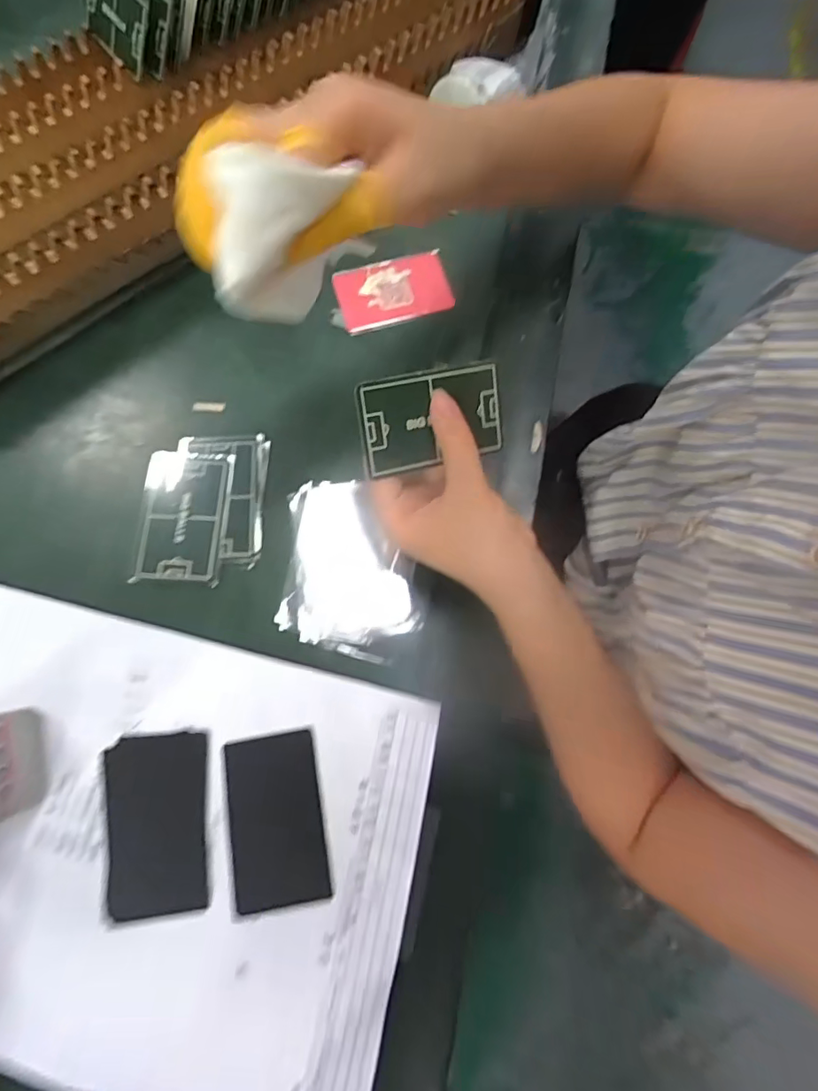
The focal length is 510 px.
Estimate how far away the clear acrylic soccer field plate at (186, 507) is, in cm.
34.2
